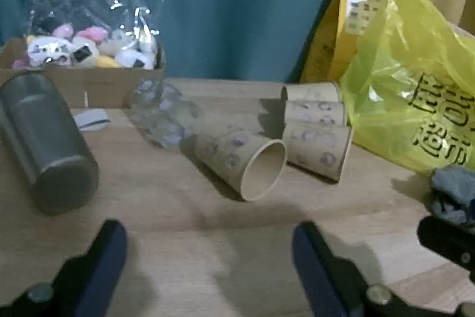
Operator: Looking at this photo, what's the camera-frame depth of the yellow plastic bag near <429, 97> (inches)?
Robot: The range from the camera to the yellow plastic bag near <429, 97> is 16 inches.
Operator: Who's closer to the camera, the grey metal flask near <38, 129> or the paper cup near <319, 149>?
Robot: Out of the grey metal flask near <38, 129> and the paper cup near <319, 149>, closest to the camera is the grey metal flask.
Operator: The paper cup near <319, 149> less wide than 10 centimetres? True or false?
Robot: true
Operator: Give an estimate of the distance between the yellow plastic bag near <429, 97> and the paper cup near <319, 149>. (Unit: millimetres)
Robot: A string stretched from the yellow plastic bag near <429, 97> to the paper cup near <319, 149> would measure 221 millimetres.
